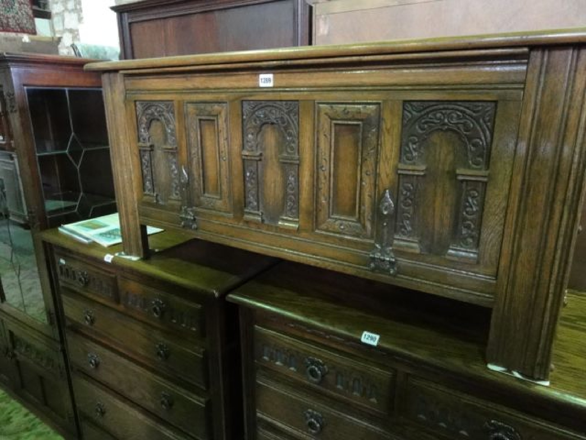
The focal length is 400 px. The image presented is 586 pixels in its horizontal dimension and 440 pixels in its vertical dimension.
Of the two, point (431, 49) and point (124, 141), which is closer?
point (431, 49)

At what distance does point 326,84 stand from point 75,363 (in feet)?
4.91

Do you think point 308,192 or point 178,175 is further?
point 178,175

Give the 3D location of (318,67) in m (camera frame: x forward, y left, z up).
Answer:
(0.82, -0.05, 0.31)

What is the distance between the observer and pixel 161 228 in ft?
3.90

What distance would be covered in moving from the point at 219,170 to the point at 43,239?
91cm

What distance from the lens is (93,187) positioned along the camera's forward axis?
5.91 feet

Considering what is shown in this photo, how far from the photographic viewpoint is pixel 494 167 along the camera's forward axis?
704mm

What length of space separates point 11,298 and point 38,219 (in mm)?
596

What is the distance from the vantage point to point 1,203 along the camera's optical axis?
1.74 meters

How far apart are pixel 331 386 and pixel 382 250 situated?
0.37m

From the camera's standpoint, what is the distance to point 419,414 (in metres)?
0.86

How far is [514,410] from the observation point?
0.75 metres

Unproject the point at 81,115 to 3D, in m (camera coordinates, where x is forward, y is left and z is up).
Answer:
(1.68, 0.88, 0.44)

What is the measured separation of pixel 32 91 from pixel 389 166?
137 centimetres

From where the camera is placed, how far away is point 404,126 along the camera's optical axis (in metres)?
0.77

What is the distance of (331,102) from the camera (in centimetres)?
83

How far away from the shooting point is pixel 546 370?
727 mm

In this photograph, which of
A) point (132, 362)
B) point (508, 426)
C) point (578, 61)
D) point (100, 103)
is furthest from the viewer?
point (100, 103)

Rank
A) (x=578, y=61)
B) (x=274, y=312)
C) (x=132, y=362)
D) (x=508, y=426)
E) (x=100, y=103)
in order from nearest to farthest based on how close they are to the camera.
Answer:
(x=578, y=61)
(x=508, y=426)
(x=274, y=312)
(x=132, y=362)
(x=100, y=103)

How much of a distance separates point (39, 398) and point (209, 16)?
1.92 m

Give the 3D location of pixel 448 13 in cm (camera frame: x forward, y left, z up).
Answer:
(105, -41, 54)

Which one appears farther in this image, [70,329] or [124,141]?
[70,329]
